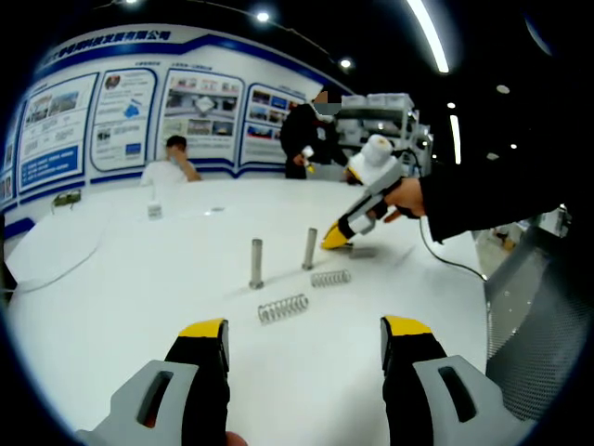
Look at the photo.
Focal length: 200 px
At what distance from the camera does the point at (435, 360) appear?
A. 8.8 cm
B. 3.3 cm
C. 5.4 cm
C
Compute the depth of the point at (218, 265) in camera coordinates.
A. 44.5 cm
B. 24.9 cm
B
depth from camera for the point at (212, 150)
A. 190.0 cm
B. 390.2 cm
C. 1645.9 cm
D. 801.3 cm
A
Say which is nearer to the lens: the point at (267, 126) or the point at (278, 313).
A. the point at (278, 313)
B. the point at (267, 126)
A
